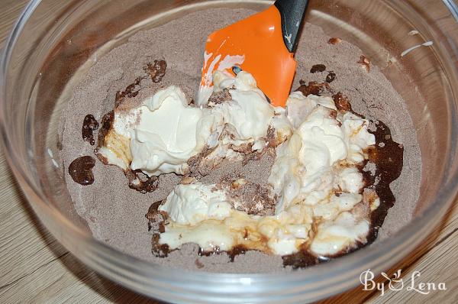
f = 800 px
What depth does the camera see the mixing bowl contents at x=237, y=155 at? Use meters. Approx. 0.445 m
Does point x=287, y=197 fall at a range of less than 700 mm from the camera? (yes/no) Yes
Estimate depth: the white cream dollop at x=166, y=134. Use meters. Approx. 0.442 m
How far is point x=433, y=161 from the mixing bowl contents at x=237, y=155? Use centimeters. Approx. 10.9 cm
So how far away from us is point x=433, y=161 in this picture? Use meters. Approx. 0.442 m
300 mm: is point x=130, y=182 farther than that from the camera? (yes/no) Yes
